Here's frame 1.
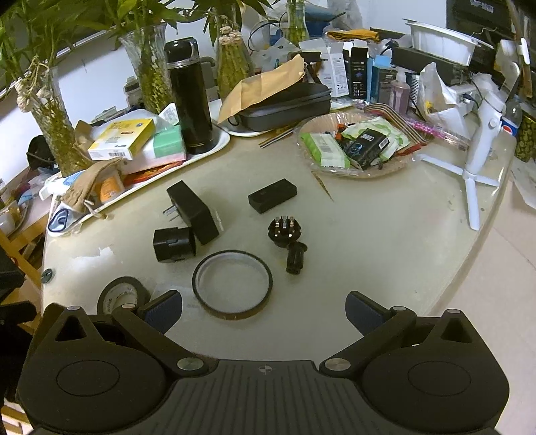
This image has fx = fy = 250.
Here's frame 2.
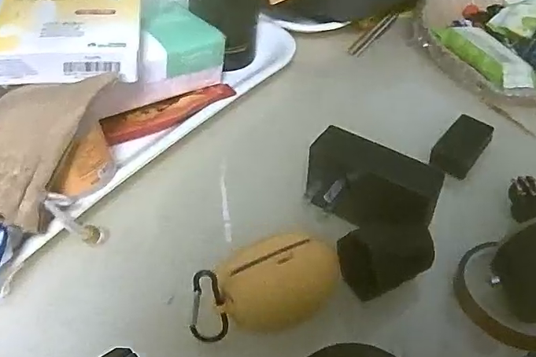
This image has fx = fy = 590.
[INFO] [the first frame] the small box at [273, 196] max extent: 73 mm
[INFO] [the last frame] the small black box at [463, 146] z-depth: 462 mm
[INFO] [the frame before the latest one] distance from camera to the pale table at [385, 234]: 311 mm
